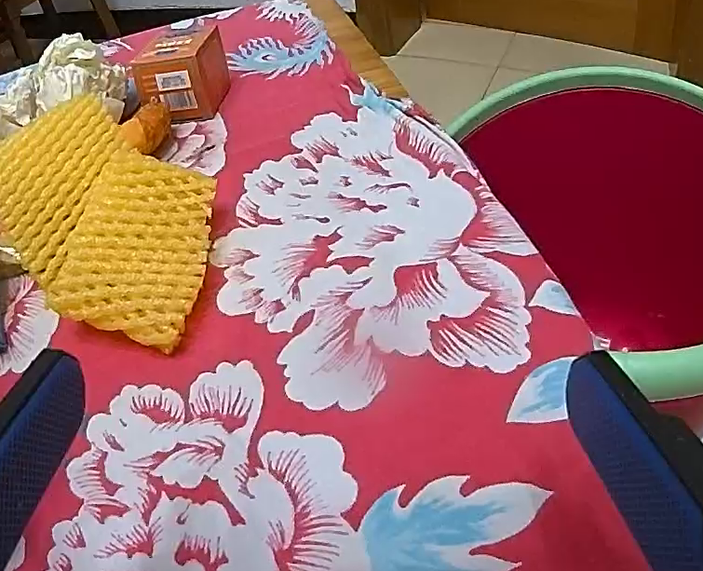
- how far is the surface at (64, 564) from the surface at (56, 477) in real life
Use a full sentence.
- The estimated distance from the surface at (64, 564) to the surface at (56, 477) is 34 mm.
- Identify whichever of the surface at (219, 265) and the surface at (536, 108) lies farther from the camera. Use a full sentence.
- Between the surface at (219, 265) and the surface at (536, 108), the greater distance from the camera belongs to the surface at (536, 108).
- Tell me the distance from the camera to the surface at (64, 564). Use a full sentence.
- Seen from the camera, the surface at (64, 564) lies at a depth of 156 mm.
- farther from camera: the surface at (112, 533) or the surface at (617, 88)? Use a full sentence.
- Between the surface at (112, 533) and the surface at (617, 88), the greater distance from the camera belongs to the surface at (617, 88).
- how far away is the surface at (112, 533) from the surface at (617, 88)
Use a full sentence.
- The estimated distance from the surface at (112, 533) to the surface at (617, 88) is 382 mm.
